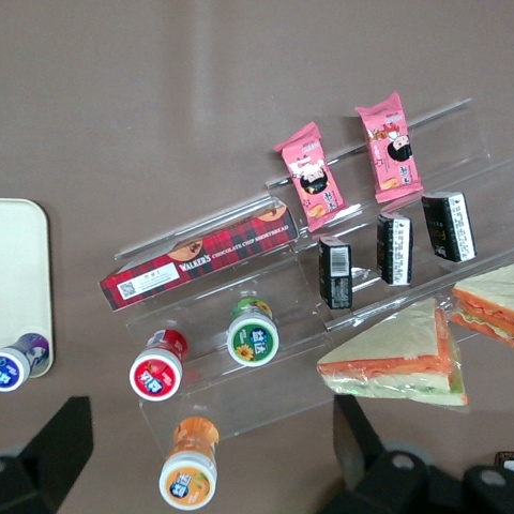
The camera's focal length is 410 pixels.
1. Comparing the sandwich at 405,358 with the pink snack pack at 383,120, which one lies farther from the fingertips of the gripper? Format: JSON
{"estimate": "pink snack pack"}
2. What horizontal direction, left or right, takes the pink snack pack to the red biscuit box at 270,229 in this picture? Format: JSON
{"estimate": "left"}
3. Compared to the pink snack pack, is the red biscuit box at 270,229 down or up on screen? Format: JSON
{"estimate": "down"}
